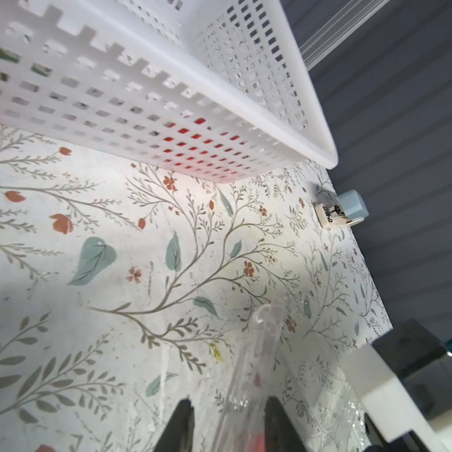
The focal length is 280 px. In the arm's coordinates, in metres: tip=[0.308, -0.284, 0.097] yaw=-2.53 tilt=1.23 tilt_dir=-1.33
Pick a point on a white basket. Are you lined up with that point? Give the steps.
White basket: at (212, 114)
Spot straight below the gripper: (113, 427)
Gap right in the image ≈ -0.020 m (measured in the arm's xy plane; from this camera angle, the point appears right of the landing spot)
Gap up in the image ≈ 0.131 m
Image right, in the arm's axes = (cos(yaw), sin(yaw)) = (cos(-2.53), sin(-2.53)) = (-0.819, -0.574)
Image up, in the arm's axes = (-sin(yaw), cos(yaw)) = (0.574, -0.819)
Move = gap right × image right + gap up × image up = -0.020 × (-0.819, -0.574) + 0.131 × (0.574, -0.819) = (0.092, -0.096) m
Goal = tip + move = (0.308, -0.284) + (0.092, -0.096) = (0.400, -0.380) m
Length of the move = √(0.092² + (-0.096)²) = 0.133 m
Lined up (within 0.02 m)? 0.133 ≥ 0.02, so no
